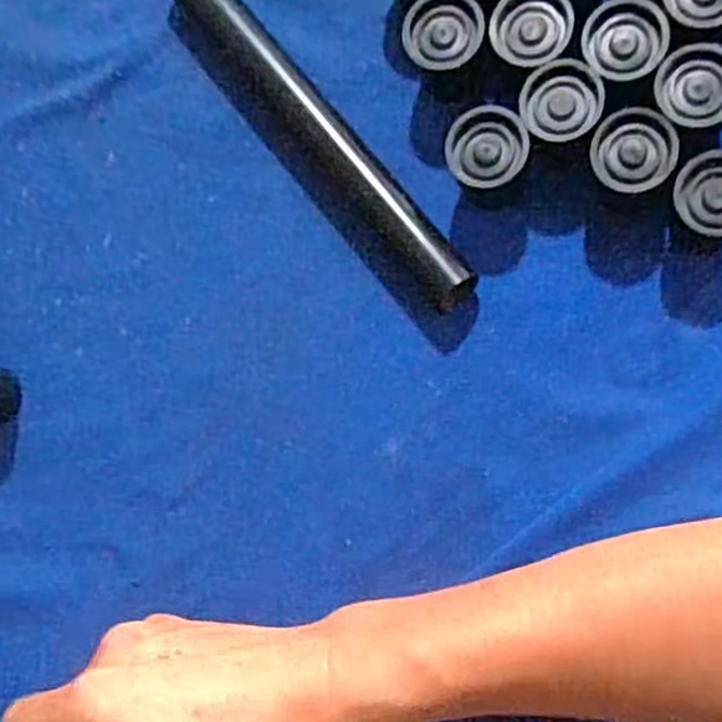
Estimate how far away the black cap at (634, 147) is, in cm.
34.5
